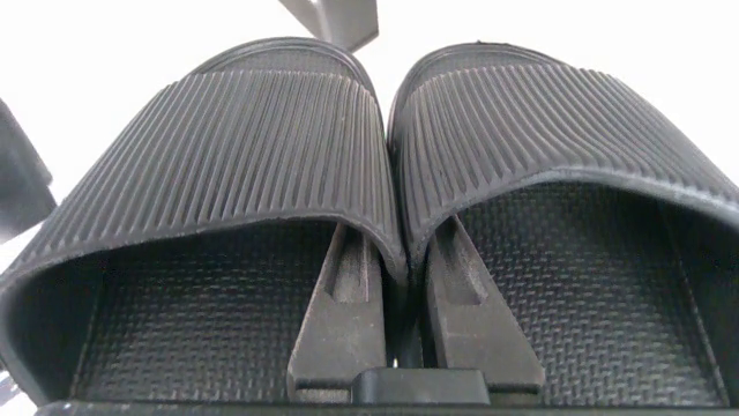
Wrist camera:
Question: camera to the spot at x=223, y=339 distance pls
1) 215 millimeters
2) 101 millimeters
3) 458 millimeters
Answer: 2) 101 millimeters

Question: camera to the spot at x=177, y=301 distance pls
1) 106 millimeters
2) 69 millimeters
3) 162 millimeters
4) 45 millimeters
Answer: 1) 106 millimeters

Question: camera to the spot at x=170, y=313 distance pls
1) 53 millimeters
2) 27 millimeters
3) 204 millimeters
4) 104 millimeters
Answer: 4) 104 millimeters

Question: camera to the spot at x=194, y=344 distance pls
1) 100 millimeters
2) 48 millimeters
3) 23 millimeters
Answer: 1) 100 millimeters

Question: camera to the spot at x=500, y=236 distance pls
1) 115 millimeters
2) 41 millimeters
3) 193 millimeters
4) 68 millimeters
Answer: 1) 115 millimeters

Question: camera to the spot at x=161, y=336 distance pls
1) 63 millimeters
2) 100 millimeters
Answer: 2) 100 millimeters

